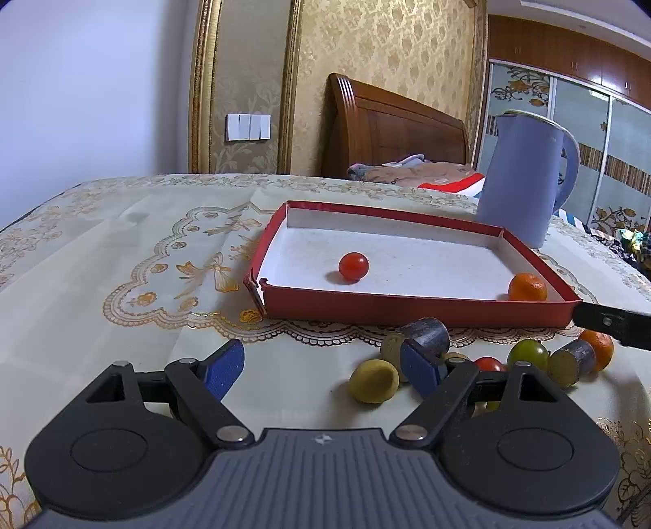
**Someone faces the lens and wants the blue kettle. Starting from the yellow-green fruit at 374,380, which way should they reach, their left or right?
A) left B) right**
A

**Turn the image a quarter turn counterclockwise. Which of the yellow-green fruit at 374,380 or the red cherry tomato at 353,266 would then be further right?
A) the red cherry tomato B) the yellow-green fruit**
B

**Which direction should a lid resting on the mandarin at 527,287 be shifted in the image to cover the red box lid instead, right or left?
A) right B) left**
B

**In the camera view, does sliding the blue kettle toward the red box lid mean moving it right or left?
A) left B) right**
A

